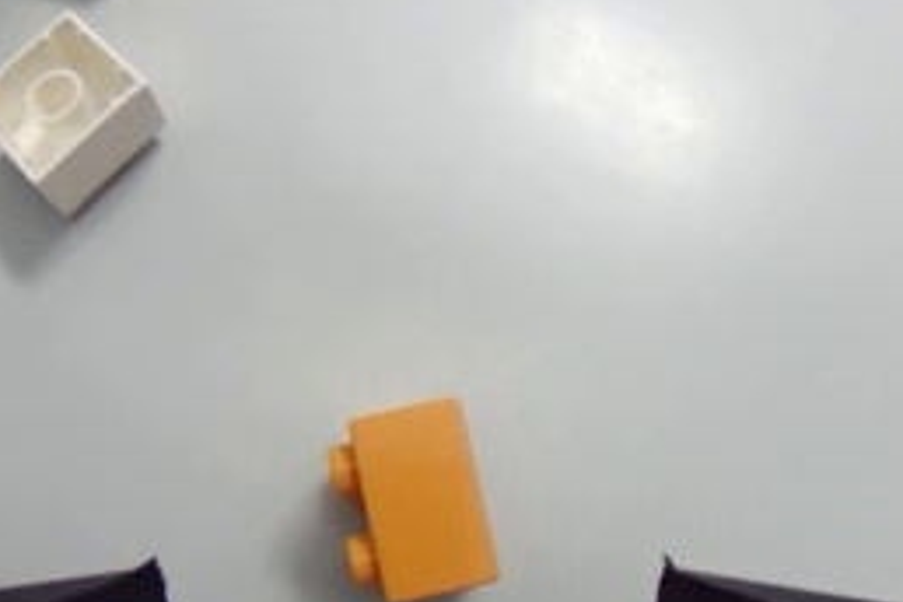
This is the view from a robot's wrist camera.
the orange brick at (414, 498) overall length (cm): 3.2
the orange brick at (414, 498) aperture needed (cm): 2.0
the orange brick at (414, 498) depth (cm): 12.9
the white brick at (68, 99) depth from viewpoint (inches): 6.0
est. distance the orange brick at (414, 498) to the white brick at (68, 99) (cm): 11.1
